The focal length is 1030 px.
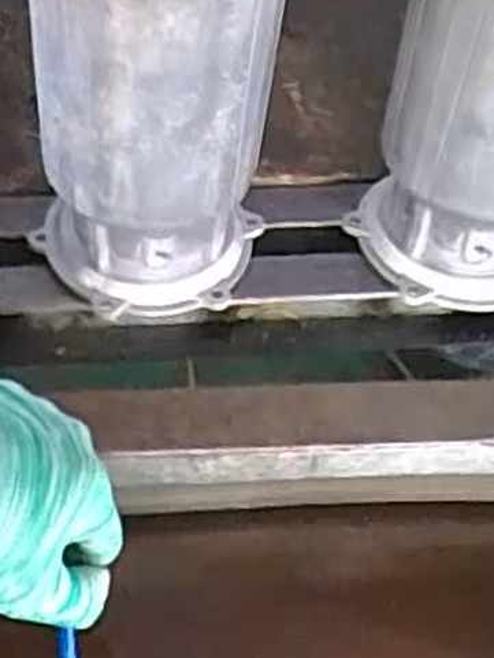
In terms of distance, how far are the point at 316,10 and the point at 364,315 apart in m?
0.301

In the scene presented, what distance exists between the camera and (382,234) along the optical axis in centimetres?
65.0

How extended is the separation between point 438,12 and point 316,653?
1.316 feet

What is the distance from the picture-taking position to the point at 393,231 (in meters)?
0.654

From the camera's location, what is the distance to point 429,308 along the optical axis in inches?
24.99

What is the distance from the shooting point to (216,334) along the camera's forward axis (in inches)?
25.12

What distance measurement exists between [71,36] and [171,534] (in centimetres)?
30.6

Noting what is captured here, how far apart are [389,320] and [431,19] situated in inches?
7.75

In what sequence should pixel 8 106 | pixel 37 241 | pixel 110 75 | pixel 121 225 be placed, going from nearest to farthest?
pixel 110 75 → pixel 121 225 → pixel 37 241 → pixel 8 106

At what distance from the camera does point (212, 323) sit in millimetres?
624

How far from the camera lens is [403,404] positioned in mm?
587

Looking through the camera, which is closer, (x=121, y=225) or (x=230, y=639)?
(x=121, y=225)

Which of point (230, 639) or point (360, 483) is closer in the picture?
point (360, 483)

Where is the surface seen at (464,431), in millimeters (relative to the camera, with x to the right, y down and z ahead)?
(119, 56, 583)

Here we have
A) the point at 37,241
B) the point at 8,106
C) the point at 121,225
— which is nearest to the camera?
the point at 121,225

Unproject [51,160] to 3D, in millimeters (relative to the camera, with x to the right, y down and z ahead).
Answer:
(-105, -90, 540)

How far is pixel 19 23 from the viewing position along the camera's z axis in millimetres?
771

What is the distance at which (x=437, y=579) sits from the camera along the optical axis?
67.7cm

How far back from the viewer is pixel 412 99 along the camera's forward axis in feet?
1.852

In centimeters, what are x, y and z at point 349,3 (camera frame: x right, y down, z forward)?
(8.0, -25.8, 82.1)

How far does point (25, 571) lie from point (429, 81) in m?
0.321

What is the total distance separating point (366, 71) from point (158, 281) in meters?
0.282

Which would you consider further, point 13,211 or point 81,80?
point 13,211
